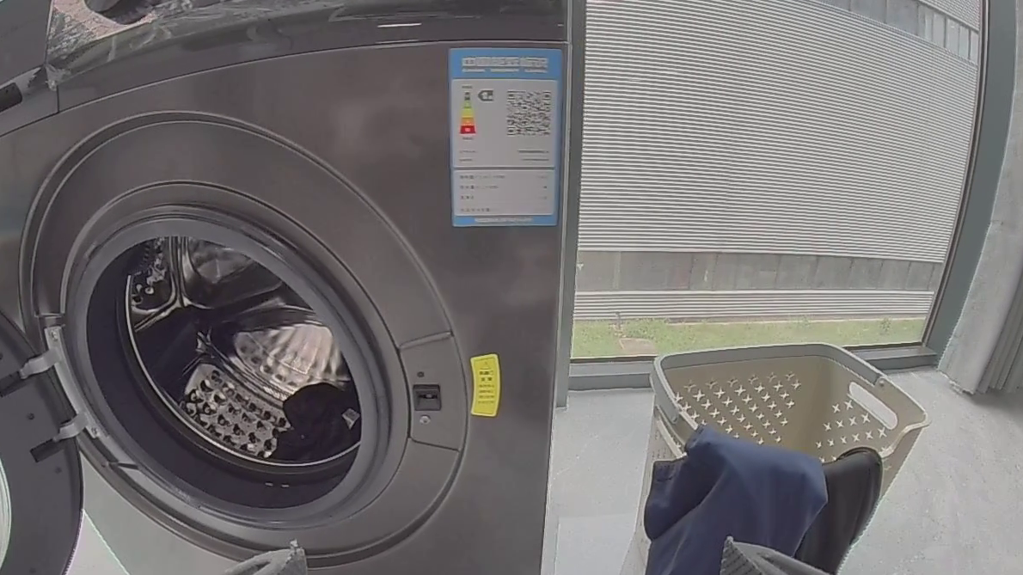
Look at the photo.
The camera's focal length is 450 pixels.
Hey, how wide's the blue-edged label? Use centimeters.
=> 6.7
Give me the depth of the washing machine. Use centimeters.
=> 25.6
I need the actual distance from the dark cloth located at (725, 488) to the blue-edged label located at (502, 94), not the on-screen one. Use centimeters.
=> 41.6
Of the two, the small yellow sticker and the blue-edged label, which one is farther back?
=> small yellow sticker
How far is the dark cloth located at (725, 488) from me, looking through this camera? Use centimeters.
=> 41.5
